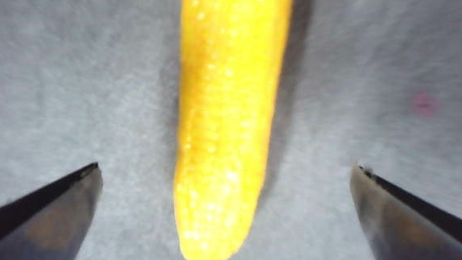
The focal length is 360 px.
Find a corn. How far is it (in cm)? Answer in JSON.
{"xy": [228, 92], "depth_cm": 13.9}
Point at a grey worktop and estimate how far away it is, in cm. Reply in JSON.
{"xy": [389, 40], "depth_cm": 16.1}
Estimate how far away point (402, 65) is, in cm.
16.2
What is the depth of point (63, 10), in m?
0.173
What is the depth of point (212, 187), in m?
0.142
